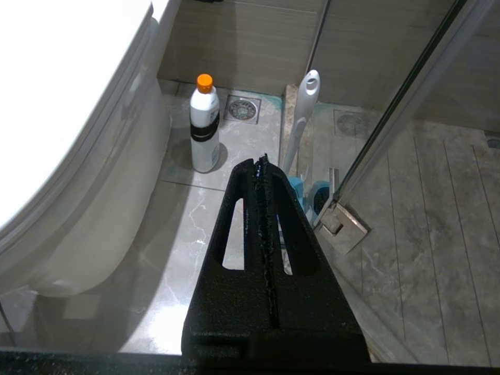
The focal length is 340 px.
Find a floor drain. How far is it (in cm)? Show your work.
Pixel: (241, 111)
Endpoints: (226, 106), (258, 111)
Span in pixels = √((258 − 226)² + (111 − 106)²) = 32 px
Real span ≈ 8.8 cm
Distance from the camera = focal length × real span ÷ span in pixels = 340 × 8.8 ÷ 32 = 93.5 cm
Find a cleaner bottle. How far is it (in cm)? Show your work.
Pixel: (204, 103)
Endpoints: (190, 123), (218, 123)
Span in pixels = 218 − 190 = 28 px
Real span ≈ 5.8 cm
Distance from the camera = focal length × real span ÷ span in pixels = 340 × 5.8 ÷ 28 = 70.4 cm
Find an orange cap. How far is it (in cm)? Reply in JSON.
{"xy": [204, 79], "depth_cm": 64.0}
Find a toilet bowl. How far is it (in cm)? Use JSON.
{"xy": [28, 117], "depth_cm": 35.8}
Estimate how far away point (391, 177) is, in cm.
35.4
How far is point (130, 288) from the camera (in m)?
0.677
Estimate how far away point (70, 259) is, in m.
0.562
